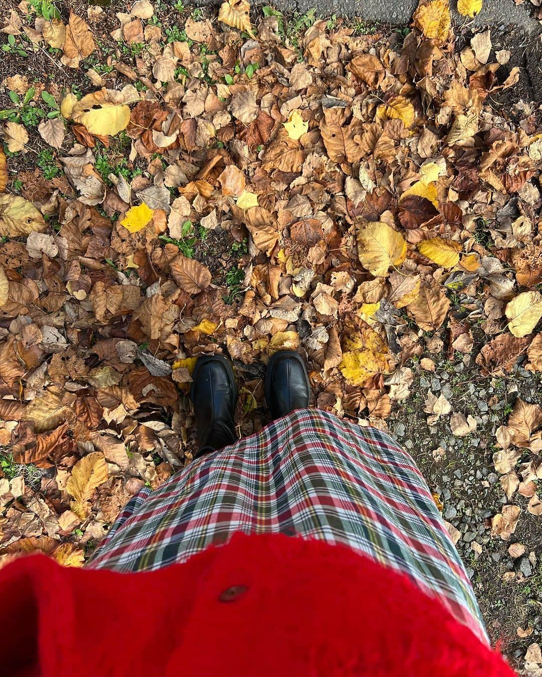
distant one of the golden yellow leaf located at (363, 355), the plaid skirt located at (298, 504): golden yellow leaf
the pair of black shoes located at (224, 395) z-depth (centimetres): 110.1
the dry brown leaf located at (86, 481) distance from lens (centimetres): 106.7
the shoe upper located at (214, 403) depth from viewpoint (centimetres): 109.5
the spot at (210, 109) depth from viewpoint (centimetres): 110.0
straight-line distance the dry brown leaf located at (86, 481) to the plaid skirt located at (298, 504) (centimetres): 58.2
